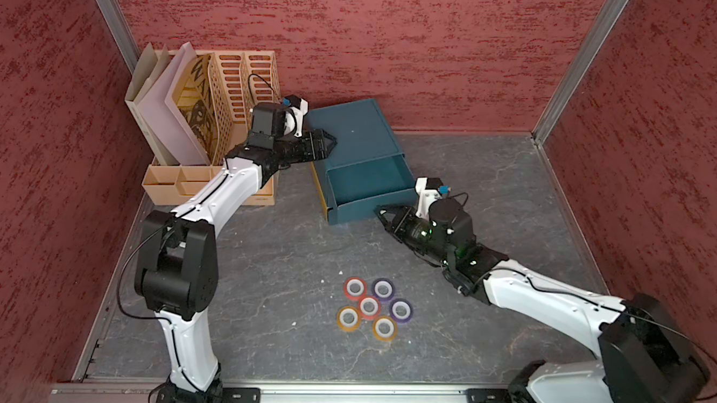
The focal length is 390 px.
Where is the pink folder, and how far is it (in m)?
(177, 148), 0.998 m
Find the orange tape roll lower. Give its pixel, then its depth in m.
(385, 328), 0.860 m
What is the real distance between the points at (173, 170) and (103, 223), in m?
0.20
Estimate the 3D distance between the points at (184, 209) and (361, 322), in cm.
50.5
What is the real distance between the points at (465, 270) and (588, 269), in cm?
54.2
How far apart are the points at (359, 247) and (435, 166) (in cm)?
35.5
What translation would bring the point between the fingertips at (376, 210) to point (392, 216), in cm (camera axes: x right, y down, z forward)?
2.9, 1.0, -2.9
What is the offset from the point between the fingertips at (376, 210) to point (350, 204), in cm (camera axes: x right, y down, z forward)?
-5.7, -1.5, -3.0
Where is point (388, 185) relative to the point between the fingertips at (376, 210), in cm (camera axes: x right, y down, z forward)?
3.7, -4.9, 8.1
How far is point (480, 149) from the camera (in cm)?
120.1
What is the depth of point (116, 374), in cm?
79.5
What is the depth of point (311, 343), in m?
0.84
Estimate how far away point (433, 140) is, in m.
1.22
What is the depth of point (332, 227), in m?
1.02
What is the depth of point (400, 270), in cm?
94.8
